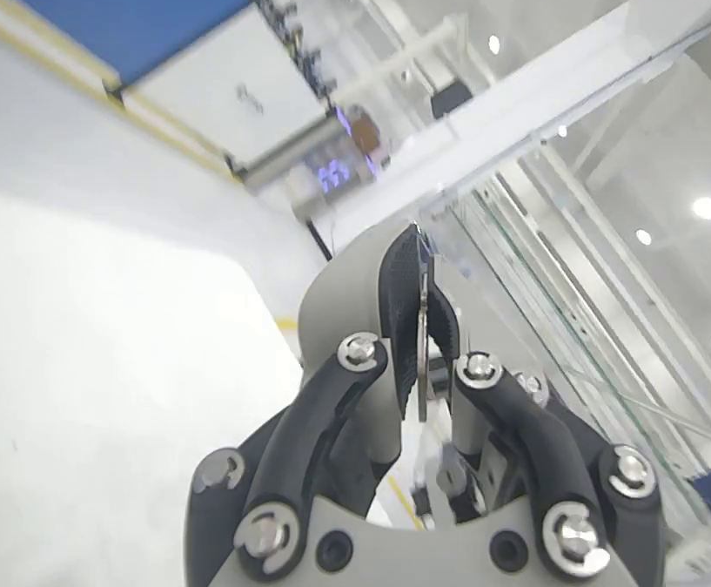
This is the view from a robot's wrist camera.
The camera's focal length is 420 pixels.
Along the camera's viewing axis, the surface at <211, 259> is 0.757 m out.
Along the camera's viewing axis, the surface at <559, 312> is 5.948 m out.
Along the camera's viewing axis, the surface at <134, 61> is 2.626 m out.
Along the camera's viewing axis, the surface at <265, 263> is 3.327 m out.
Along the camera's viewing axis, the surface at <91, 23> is 2.313 m out.
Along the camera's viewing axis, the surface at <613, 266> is 5.318 m out.
